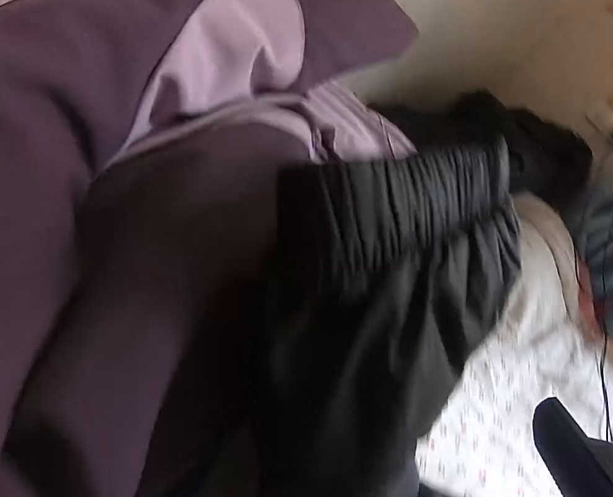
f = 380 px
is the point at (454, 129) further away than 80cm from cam No
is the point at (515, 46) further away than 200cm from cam No
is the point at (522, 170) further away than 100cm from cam No
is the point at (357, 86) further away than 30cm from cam Yes
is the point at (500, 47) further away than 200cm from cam No
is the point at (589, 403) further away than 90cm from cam No
